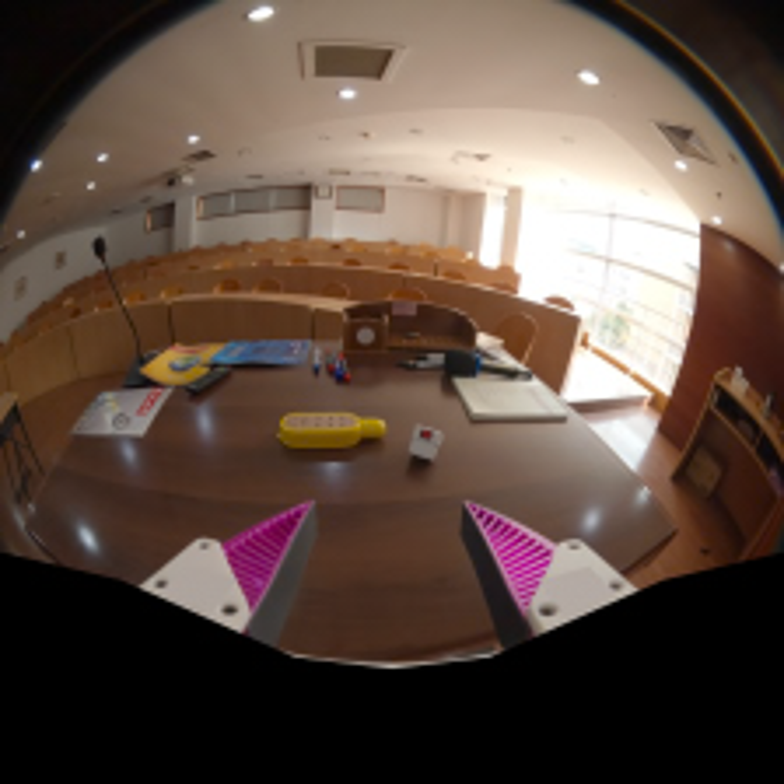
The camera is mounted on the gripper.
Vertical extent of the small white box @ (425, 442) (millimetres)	52
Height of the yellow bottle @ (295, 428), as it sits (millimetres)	34
